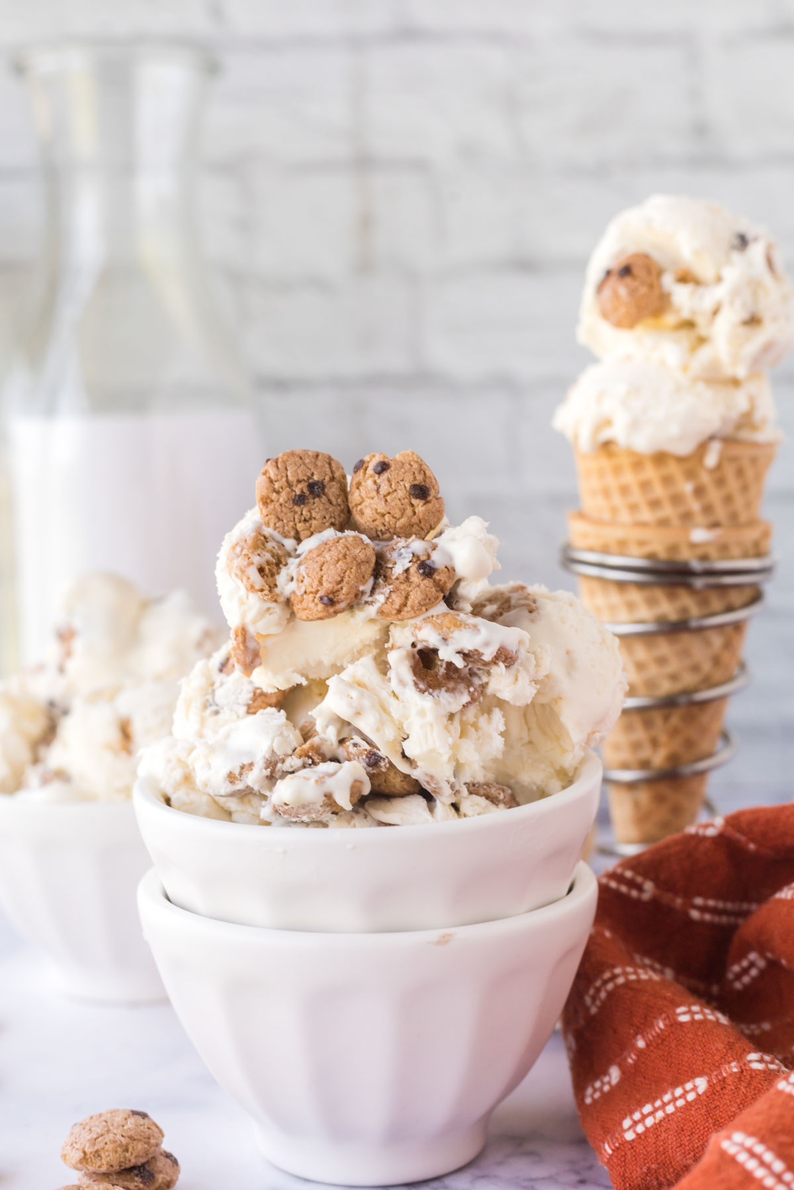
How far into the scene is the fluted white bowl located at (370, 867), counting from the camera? 39.0 cm
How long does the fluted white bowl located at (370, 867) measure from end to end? 8.9 cm
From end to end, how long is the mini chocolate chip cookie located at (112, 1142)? 2.3 cm
